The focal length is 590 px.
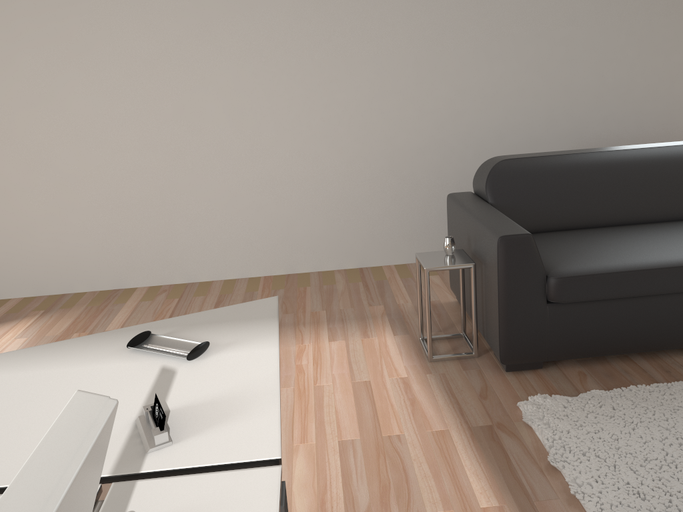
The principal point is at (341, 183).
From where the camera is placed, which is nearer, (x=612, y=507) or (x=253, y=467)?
(x=253, y=467)

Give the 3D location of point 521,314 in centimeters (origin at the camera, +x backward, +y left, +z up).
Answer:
(-254, -78, -57)

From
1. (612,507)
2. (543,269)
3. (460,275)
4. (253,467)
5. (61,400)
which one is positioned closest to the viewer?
(253,467)

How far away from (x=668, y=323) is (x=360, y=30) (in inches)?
96.3

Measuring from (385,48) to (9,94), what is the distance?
2458 millimetres

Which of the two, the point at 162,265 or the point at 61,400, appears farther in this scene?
the point at 162,265

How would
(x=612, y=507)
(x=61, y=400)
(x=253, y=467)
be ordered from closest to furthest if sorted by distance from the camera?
(x=253, y=467)
(x=61, y=400)
(x=612, y=507)

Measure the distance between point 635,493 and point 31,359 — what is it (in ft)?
5.98

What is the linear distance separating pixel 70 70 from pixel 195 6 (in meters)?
0.91

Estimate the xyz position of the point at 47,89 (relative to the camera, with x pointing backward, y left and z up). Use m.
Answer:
(-3.80, 1.91, 0.61)

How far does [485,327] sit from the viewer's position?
9.10 ft

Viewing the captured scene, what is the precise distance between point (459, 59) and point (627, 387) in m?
2.30

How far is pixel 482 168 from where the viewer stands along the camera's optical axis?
3284 millimetres

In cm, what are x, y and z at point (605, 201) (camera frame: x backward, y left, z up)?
(-310, -139, -9)

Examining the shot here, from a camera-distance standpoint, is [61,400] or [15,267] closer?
[61,400]

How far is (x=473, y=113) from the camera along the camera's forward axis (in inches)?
158

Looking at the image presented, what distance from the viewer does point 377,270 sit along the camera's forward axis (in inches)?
161

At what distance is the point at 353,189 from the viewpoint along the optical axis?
13.3ft

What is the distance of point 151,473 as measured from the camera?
3.50ft

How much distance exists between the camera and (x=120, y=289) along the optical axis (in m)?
4.07

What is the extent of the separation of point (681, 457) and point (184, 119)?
3.20 m

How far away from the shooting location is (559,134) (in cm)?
407

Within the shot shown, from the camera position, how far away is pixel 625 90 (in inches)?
159
